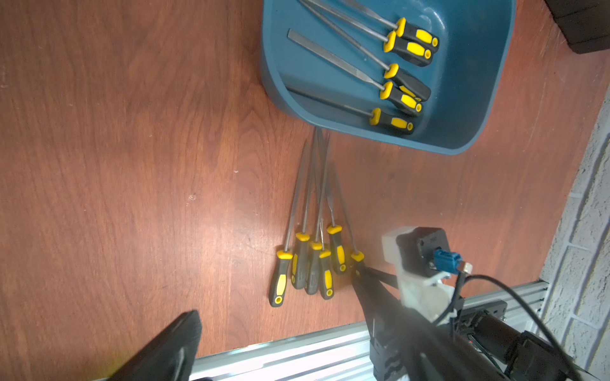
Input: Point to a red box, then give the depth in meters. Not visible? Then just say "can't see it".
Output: can't see it
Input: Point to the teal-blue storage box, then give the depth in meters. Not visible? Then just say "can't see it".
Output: (x=478, y=82), 0.24 m
